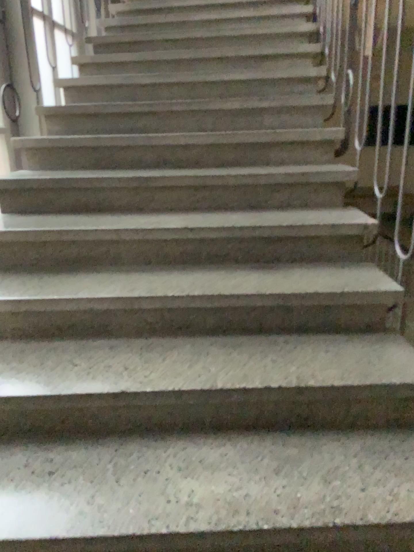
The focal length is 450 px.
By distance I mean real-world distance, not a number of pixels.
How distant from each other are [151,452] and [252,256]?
823 millimetres

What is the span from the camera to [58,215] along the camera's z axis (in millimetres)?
1950

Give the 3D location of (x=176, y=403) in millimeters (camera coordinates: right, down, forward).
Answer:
(-81, 370, 1252)

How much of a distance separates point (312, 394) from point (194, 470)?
37 centimetres

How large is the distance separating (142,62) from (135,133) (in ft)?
2.74

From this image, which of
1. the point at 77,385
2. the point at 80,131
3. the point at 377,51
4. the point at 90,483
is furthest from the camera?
the point at 80,131

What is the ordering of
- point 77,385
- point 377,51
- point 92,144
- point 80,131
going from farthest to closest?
point 80,131 → point 92,144 → point 377,51 → point 77,385

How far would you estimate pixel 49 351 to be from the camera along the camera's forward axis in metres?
1.44

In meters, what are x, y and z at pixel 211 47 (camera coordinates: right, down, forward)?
(0.04, -1.51, 3.06)

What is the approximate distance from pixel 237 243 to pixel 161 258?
30 cm

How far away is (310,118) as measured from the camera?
232 centimetres

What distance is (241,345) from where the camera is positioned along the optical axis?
4.73 feet

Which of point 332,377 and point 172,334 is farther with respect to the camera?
point 172,334

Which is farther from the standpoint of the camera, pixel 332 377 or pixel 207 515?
pixel 332 377

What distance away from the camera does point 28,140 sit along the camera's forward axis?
7.33 ft

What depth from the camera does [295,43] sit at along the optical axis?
299cm

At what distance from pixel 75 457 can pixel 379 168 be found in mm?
1463

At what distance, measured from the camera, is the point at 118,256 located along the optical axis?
176 centimetres

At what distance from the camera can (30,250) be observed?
176 centimetres

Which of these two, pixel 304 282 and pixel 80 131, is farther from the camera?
pixel 80 131

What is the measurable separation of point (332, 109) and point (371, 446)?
5.63 ft

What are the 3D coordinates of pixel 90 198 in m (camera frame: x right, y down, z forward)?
(-0.51, -0.32, 1.99)

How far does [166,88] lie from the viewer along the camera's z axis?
2701mm
